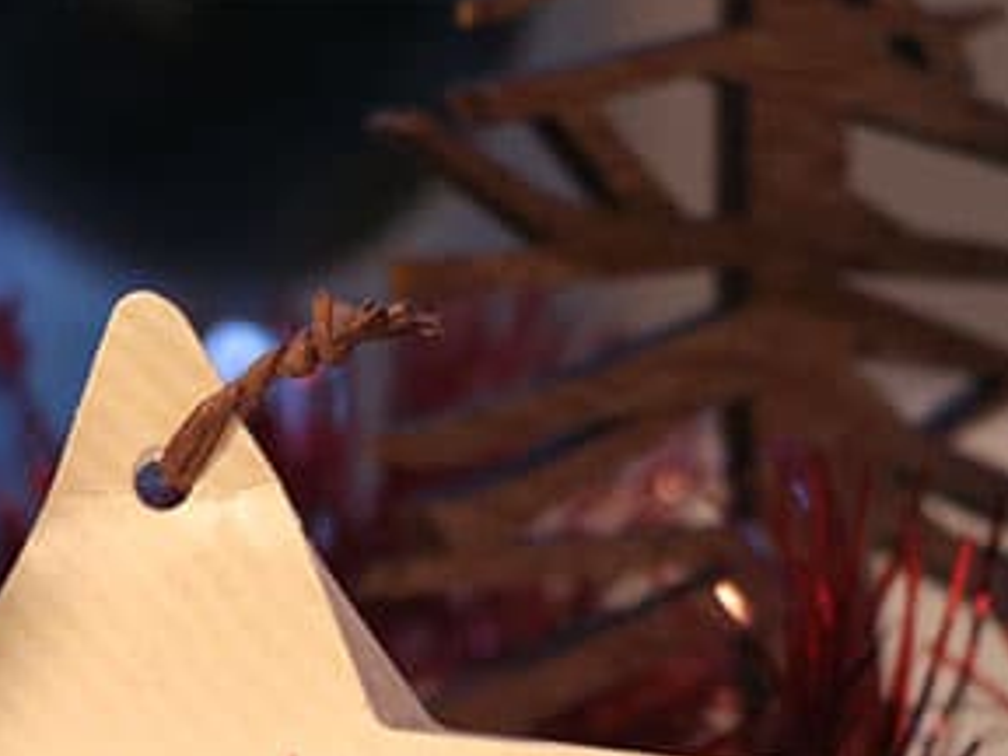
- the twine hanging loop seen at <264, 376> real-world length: 2.4 centimetres
